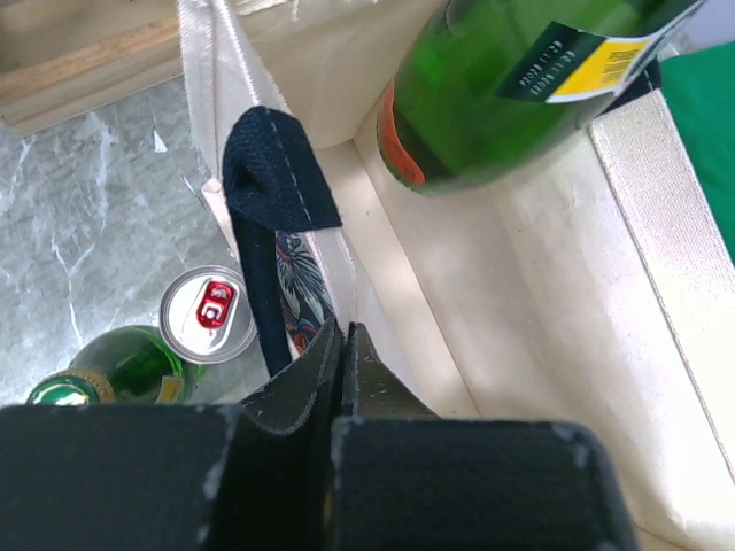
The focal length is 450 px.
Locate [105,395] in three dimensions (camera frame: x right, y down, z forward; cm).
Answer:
(-10.2, 4.6, 17.4)

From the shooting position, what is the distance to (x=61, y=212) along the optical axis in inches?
13.41

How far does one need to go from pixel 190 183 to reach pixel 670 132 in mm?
328

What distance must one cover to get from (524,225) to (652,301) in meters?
0.071

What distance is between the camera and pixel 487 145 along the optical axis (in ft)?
0.534

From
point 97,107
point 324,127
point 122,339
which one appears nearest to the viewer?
point 122,339

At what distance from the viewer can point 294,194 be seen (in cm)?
12.7

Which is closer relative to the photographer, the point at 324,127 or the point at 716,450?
the point at 716,450

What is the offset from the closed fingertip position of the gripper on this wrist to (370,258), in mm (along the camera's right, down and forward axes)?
(10, -35, 242)

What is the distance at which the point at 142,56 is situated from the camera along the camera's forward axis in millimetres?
331

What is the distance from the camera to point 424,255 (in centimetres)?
36.7

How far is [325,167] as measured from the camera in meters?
0.384

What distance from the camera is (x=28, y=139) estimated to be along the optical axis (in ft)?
1.121

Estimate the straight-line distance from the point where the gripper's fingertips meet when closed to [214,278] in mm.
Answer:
116

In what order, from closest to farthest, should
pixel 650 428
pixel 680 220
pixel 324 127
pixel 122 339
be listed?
pixel 680 220, pixel 650 428, pixel 122 339, pixel 324 127

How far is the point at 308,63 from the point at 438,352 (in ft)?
0.878

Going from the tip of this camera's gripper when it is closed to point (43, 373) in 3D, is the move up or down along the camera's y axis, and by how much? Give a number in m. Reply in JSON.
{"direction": "down", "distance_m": 0.052}

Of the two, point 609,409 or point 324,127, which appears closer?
point 609,409

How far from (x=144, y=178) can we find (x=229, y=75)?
26.6cm

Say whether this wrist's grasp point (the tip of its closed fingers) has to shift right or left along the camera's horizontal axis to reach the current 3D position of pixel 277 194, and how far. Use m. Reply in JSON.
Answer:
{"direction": "left", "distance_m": 0.019}

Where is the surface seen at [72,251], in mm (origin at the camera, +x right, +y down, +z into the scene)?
(-223, -20, 339)

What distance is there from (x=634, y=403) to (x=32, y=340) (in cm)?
39.2

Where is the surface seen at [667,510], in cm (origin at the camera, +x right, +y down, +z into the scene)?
(15.2, 11.7, 22.4)

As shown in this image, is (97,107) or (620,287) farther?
(97,107)

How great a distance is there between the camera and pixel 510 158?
0.551ft

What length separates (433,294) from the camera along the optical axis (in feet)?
1.255

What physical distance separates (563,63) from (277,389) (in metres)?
0.117
